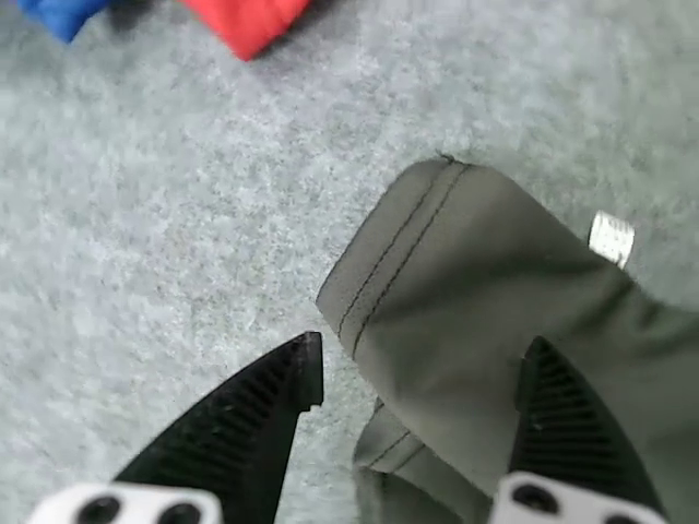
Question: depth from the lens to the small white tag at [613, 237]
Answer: About 15.9 cm.

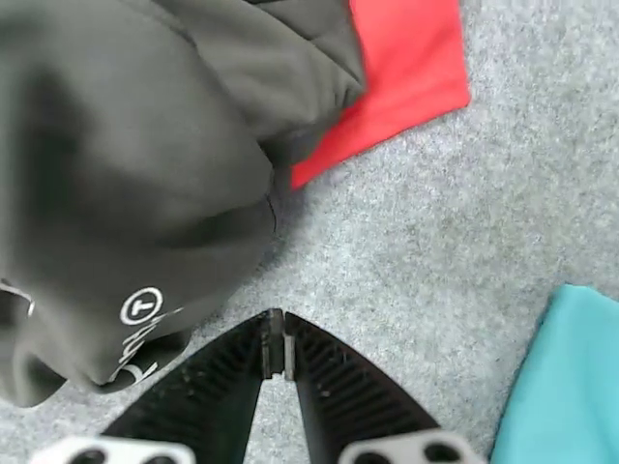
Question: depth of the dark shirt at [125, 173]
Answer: About 11.6 cm.

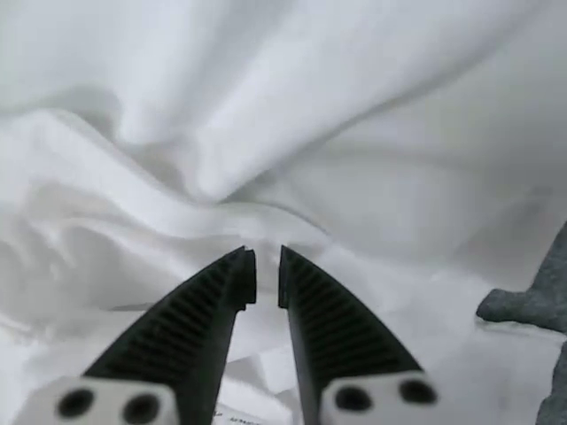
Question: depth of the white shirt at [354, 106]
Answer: About 10.2 cm.

